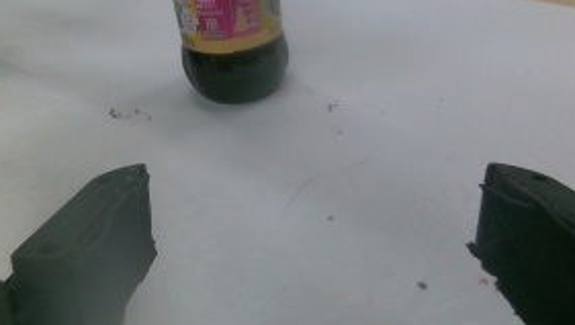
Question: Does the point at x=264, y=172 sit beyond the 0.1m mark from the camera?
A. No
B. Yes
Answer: B

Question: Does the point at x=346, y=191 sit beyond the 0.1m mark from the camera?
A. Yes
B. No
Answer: A

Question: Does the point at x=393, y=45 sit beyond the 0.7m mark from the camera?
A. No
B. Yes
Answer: A

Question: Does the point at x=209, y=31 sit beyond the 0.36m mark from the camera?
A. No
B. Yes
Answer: A

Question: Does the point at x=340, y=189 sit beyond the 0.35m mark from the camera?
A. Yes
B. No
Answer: B

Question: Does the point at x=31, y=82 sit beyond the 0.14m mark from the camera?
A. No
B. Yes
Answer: B

